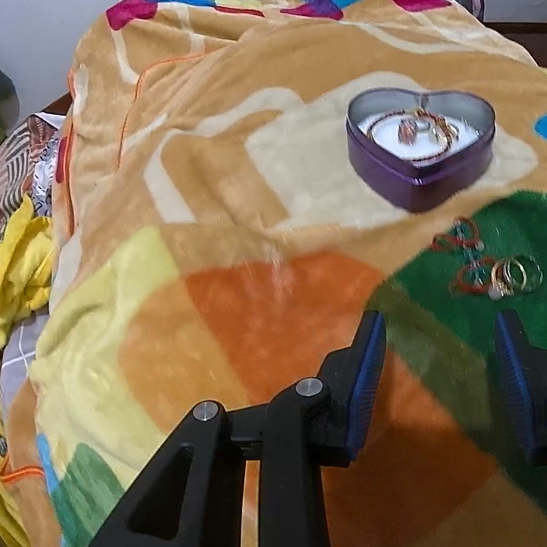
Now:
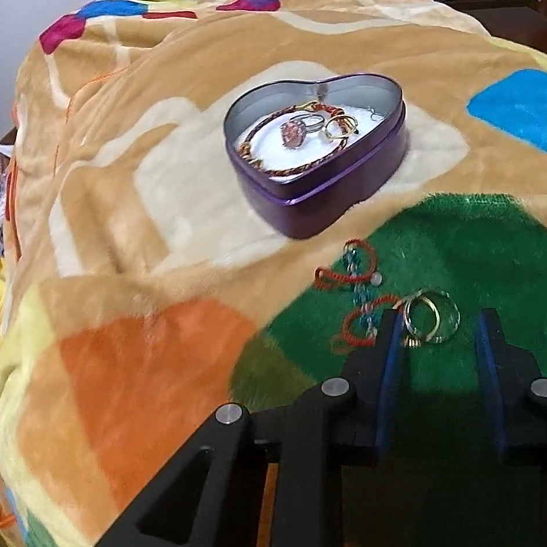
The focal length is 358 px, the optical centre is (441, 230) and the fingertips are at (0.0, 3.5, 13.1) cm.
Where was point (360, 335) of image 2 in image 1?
[471, 284]
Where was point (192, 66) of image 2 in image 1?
[292, 62]
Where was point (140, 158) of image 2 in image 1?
[245, 135]
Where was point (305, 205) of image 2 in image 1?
[427, 186]
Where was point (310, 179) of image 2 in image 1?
[431, 167]
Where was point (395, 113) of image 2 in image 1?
[490, 126]
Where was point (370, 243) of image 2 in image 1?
[473, 220]
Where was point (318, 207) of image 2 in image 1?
[431, 190]
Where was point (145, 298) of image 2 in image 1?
[273, 248]
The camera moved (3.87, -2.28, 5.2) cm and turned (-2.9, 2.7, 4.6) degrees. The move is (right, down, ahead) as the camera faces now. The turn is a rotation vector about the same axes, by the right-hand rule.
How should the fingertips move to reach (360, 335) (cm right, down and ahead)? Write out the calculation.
Match in image 1: (471, 284)
Lens distortion: small
Corrected for the turn = (471, 284) rotated by (2.9, -2.7, -4.6) degrees = (457, 264)
Parallax in x = 457 - 360 = 97 px
Pixels from centre = 457 - 441 = 16 px
Depth = (focal length × move right - pixels from centre × move ahead) / parallax = (358 × 3.87 - 16 × 5.2) / 97 = (1385.46 - 83.2) / 97 = 1302.26 / 97 = 13.4 cm
Right of the camera ≈ -3.2 cm
Down from the camera ≈ 4.2 cm
From the fingertips = (right, down, depth) - fingertips = (-3.2, 4.2, 13.4) - (0.0, 3.5, 13.1) = (-3.2, 0.7, 0.3) cm
Between the fingers? maybe
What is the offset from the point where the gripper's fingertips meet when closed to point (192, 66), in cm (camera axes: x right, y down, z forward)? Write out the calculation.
Match in image 1: (292, 62)
Lens distortion: too large to triangulate
Depth ≈ 20.6 cm
Right of the camera ≈ -19.5 cm
Down from the camera ≈ -12.8 cm
From the fingertips = (right, down, depth) - fingertips = (-19.5, -12.8, 20.6) - (0.0, 3.5, 13.1) = (-19.5, -16.3, 7.5) cm
Between the fingers? no
